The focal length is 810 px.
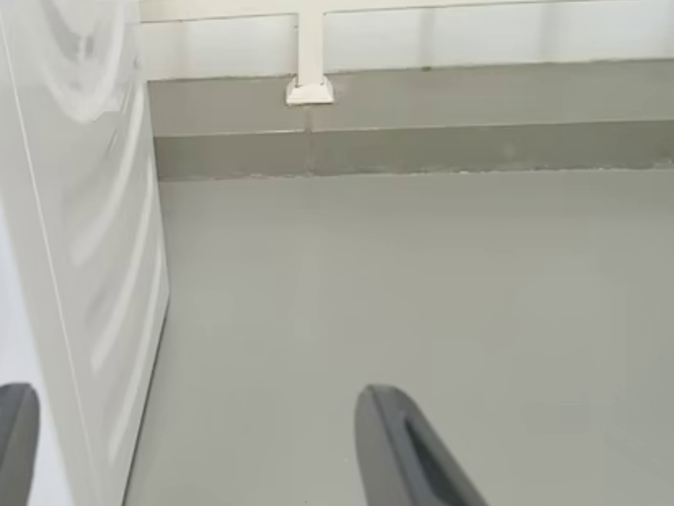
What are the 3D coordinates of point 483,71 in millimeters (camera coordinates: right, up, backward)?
(235, 301, -1410)

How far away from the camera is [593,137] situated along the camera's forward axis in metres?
1.25

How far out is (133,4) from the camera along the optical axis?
0.75m

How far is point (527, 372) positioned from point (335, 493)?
260 mm

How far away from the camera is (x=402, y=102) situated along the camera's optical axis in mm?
1304

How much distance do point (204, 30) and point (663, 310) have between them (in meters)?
0.76

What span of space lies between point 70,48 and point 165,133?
0.65 m

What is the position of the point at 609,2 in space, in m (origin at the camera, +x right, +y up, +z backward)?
(0.430, 0.405, -1.414)

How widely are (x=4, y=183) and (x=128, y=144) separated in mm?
327

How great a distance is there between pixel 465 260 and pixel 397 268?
0.09m

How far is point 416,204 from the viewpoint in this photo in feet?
3.80

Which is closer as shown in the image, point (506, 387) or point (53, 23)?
point (53, 23)

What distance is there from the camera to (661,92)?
4.350 feet

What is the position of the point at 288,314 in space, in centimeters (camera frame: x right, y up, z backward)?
(-5.7, -7.0, -93.7)

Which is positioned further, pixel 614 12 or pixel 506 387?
pixel 614 12

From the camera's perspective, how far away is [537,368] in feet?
2.86

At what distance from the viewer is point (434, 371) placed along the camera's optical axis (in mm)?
861

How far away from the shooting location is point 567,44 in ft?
4.74

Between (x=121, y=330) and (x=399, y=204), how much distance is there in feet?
1.83

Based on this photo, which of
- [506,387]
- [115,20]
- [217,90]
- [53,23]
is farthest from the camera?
[217,90]

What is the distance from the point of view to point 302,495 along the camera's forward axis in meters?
0.71

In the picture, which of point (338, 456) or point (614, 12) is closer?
point (338, 456)

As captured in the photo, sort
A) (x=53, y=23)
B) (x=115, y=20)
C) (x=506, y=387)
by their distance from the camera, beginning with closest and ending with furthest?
1. (x=53, y=23)
2. (x=115, y=20)
3. (x=506, y=387)
